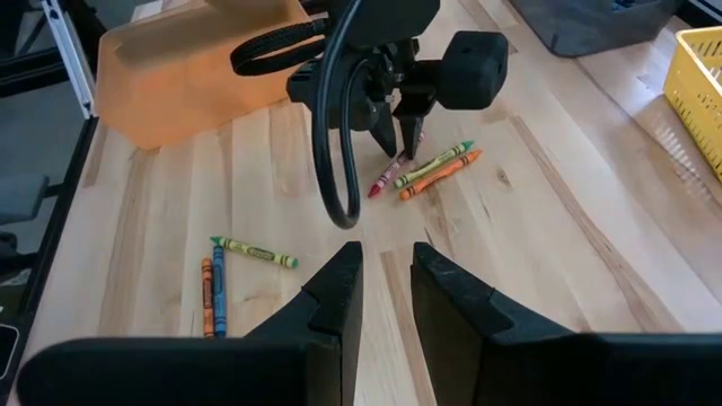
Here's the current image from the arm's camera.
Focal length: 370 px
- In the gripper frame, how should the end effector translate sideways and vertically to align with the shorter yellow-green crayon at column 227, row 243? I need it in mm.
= left 131, down 99
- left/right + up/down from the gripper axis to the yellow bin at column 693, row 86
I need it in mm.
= right 278, up 38
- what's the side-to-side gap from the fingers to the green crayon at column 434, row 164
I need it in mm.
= right 62
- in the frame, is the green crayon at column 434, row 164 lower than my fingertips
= no
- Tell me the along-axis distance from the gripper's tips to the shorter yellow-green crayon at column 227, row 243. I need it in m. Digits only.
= 0.206
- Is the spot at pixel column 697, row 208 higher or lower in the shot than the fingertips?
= higher
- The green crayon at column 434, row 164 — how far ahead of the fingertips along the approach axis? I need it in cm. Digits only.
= 24.6
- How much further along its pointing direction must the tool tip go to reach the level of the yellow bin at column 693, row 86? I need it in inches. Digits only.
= 9.2
